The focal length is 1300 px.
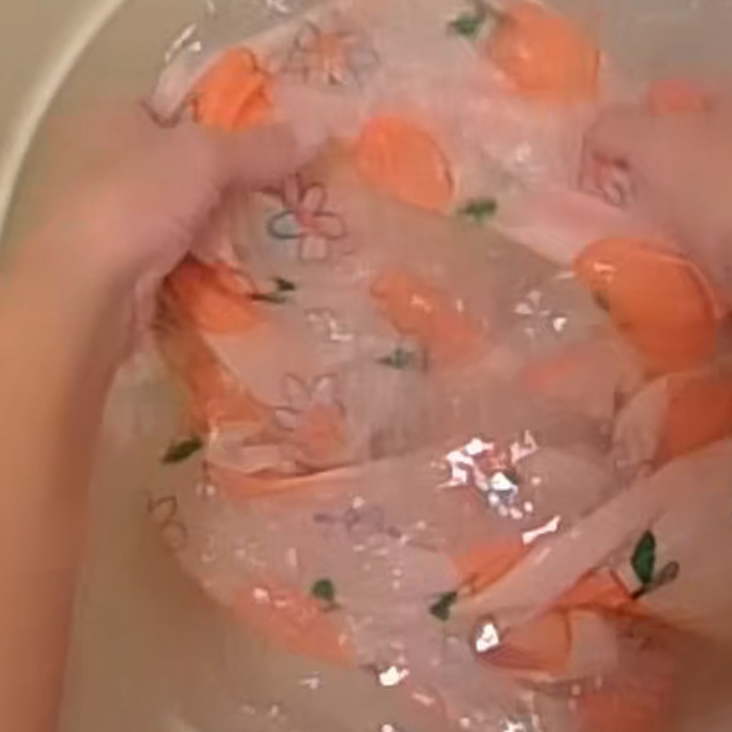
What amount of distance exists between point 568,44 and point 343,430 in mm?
176

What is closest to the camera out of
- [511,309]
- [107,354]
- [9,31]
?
[107,354]

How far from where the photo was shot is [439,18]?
0.506 metres

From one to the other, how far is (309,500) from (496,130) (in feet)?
0.517

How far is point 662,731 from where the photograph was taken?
1.555 feet

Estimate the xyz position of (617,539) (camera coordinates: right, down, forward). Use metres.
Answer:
(0.089, 0.062, 0.463)

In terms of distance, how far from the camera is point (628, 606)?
0.468 m

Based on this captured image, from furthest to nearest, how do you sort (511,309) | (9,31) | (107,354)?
(511,309)
(9,31)
(107,354)

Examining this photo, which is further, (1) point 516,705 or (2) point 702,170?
(1) point 516,705

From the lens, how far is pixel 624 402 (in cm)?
47.9

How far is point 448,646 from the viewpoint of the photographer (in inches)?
19.00

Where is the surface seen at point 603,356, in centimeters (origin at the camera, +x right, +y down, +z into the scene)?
(8.9, -0.4, 48.4)

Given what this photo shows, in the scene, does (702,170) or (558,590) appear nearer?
(702,170)

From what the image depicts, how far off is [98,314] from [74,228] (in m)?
0.028

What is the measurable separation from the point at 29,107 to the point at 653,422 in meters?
0.255

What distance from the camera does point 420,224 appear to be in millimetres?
490

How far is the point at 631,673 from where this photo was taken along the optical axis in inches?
18.87

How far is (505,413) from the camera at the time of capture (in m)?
0.492

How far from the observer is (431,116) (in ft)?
1.606

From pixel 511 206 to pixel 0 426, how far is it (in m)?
0.217

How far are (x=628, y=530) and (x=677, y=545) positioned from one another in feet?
0.057

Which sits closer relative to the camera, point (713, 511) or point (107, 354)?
point (107, 354)

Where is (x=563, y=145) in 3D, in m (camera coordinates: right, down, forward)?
(0.074, -0.083, 0.484)
